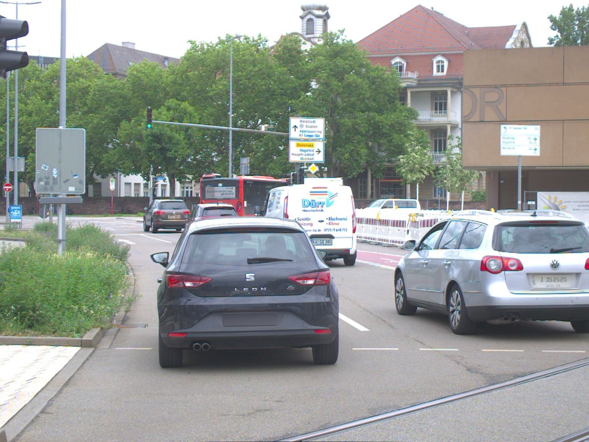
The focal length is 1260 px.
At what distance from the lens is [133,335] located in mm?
16245

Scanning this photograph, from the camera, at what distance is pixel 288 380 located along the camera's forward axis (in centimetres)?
1164

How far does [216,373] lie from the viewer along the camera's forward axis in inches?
478

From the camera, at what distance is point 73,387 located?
1129 centimetres

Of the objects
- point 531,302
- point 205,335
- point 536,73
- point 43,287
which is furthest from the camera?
point 536,73

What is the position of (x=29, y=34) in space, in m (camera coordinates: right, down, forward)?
(-2.27, -1.59, 10.80)

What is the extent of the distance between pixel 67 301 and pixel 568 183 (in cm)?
3944

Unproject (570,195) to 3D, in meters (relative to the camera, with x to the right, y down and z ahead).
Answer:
(10.79, -0.99, 49.44)

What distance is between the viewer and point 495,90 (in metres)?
50.2

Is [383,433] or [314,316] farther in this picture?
[314,316]

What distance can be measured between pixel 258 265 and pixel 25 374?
2631mm

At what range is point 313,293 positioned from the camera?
443 inches

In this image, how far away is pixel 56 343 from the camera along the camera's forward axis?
14.1 m

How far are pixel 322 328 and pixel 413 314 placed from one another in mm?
6491

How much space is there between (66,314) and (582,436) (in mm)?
8436

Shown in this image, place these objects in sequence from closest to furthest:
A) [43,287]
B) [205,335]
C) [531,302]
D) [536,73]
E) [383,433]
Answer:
[383,433], [205,335], [531,302], [43,287], [536,73]

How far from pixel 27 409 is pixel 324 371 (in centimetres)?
343

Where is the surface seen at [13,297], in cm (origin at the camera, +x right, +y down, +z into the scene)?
(-336, 91, 1509)

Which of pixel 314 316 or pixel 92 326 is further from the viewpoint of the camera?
pixel 92 326

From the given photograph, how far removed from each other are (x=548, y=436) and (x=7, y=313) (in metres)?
8.30

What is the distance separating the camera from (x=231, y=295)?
11088 mm

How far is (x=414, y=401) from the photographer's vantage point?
1027 cm

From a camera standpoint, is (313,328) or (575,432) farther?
(313,328)
